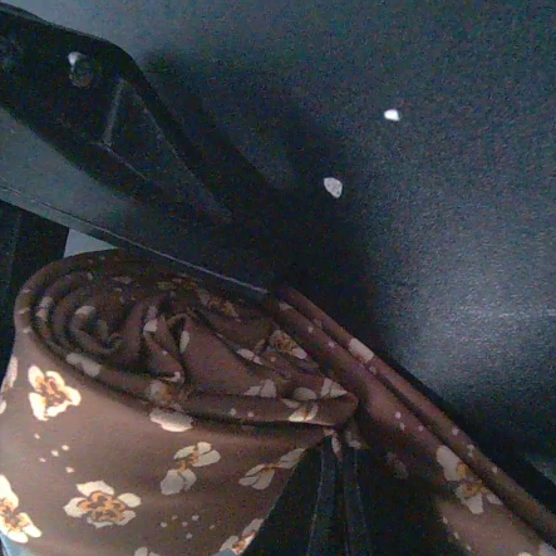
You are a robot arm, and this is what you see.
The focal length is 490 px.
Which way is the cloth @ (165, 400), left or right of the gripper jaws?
Should be left.

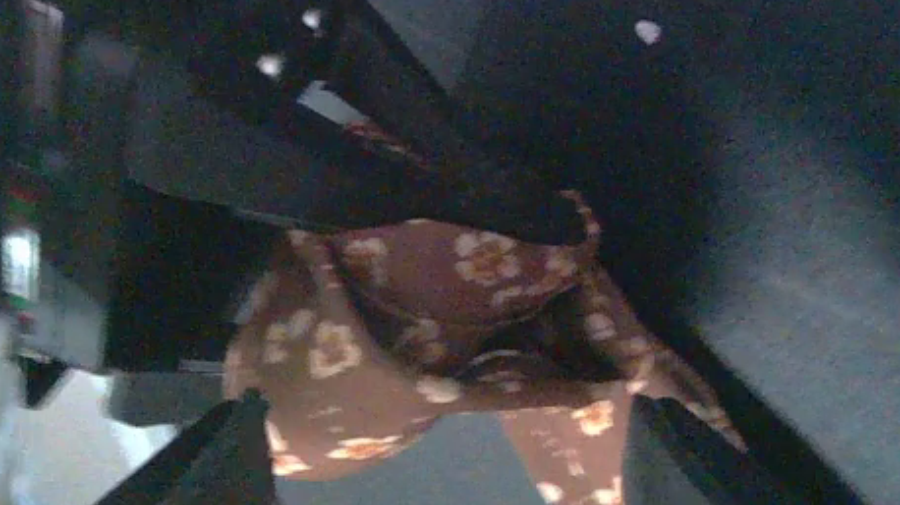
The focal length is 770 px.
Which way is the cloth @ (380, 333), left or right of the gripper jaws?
Should be left.

